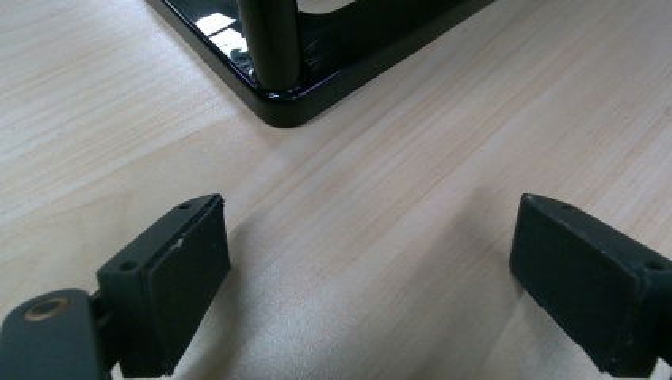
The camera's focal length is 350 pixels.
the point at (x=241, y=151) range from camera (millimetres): 120
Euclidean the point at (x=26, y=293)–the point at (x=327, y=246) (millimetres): 87
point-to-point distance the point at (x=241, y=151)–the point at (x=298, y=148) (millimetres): 20
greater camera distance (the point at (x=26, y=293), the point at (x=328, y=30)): point at (x=328, y=30)
